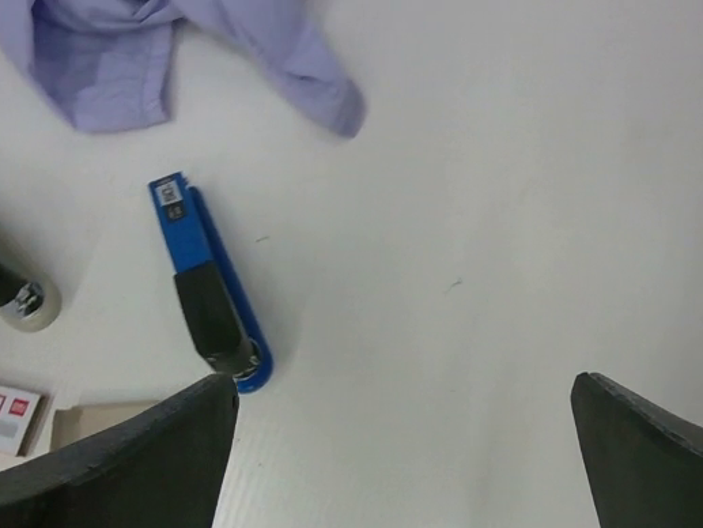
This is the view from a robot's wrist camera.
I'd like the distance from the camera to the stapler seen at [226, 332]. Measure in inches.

13.1

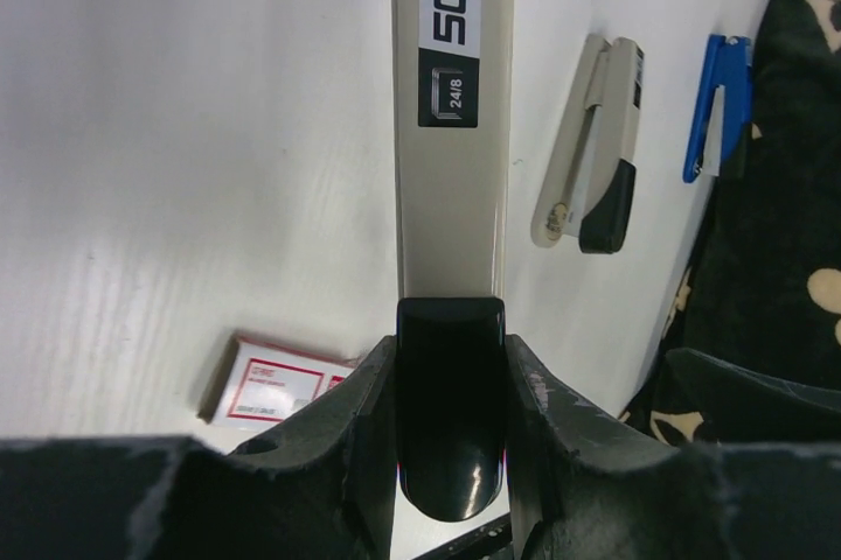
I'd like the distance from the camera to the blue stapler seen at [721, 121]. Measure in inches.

20.6

